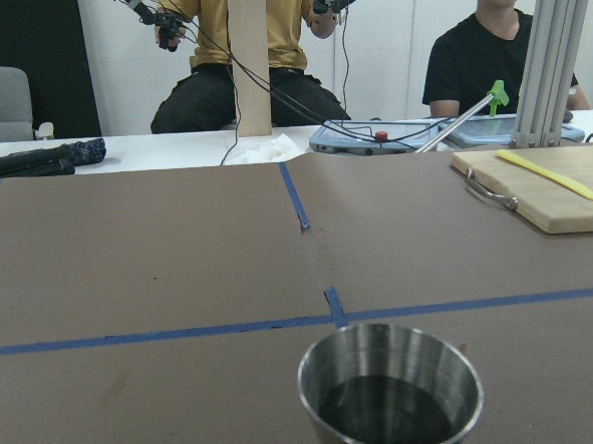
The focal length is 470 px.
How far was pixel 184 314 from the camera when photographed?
350 mm

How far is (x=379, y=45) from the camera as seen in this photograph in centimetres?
250.4

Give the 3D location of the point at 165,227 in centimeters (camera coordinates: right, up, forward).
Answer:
(-14.1, -0.5, 49.7)

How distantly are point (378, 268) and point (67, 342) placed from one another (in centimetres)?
25.1

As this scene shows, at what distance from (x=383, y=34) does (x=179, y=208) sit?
225.3cm

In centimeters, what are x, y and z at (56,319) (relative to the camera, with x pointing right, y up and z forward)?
(-18.1, -7.4, 34.8)

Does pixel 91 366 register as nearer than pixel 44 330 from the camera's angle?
Yes

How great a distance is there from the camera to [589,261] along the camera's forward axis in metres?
0.412

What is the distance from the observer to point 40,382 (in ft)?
0.943

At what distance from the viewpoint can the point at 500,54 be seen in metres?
1.545

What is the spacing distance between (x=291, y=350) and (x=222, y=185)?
34.4 centimetres

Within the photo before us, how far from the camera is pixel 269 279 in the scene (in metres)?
0.395

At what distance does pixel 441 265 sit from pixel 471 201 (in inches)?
6.41

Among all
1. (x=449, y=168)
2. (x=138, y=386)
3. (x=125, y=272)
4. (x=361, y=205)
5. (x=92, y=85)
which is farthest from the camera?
(x=92, y=85)

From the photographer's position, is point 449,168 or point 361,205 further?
point 449,168

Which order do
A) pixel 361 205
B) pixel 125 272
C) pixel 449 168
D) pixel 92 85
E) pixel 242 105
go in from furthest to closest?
pixel 92 85 → pixel 242 105 → pixel 449 168 → pixel 361 205 → pixel 125 272

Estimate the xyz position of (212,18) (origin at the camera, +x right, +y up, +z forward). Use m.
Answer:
(-0.291, 0.703, 1.615)

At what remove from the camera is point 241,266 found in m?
0.416

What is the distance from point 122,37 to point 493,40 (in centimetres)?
168.5

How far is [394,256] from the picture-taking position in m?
0.428

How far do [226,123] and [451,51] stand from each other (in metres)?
0.773

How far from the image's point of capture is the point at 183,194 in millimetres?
585

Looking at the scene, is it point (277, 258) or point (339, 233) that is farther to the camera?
point (339, 233)
